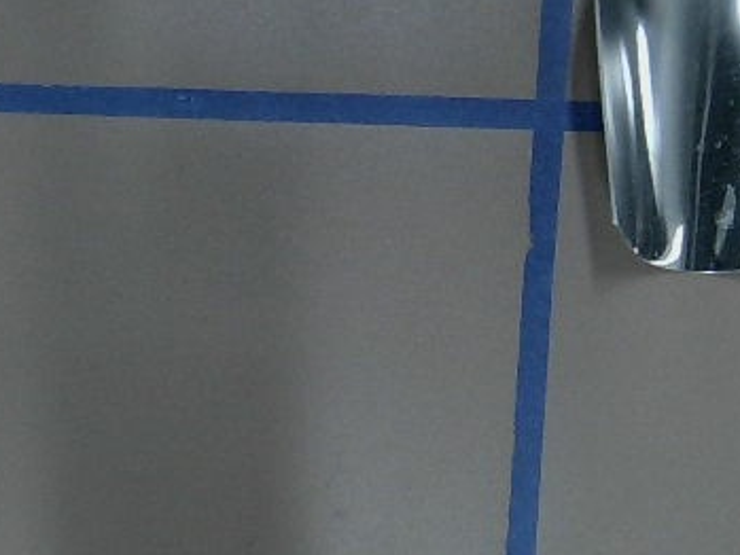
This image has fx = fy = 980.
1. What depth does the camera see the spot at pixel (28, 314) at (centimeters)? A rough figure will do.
34 centimeters
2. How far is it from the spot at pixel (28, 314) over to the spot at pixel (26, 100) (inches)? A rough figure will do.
3 inches
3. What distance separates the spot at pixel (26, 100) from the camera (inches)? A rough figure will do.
13 inches
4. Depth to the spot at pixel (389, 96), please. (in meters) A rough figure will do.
0.34 meters
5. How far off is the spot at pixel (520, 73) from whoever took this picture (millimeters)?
334 millimeters
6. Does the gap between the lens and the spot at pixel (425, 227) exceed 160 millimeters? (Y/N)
Y
